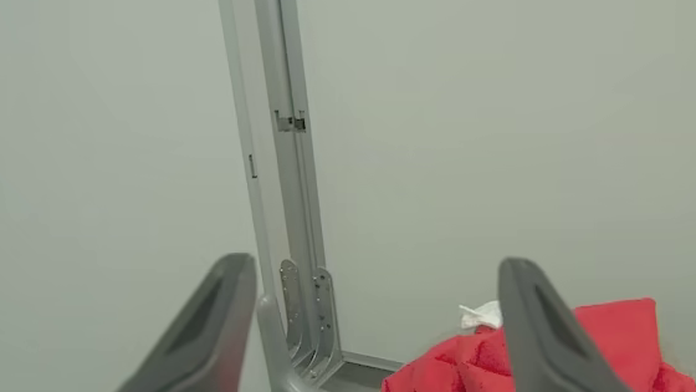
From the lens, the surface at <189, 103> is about 77.9 centimeters away.
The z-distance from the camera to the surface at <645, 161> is 74.1 centimeters.
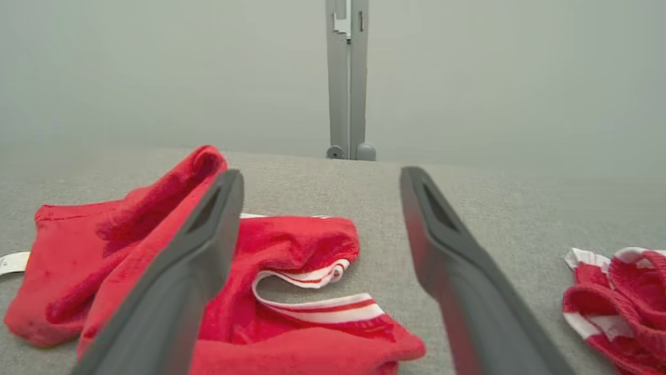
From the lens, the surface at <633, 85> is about 67.2 centimeters away.
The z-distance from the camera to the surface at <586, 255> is 31.7 centimeters.
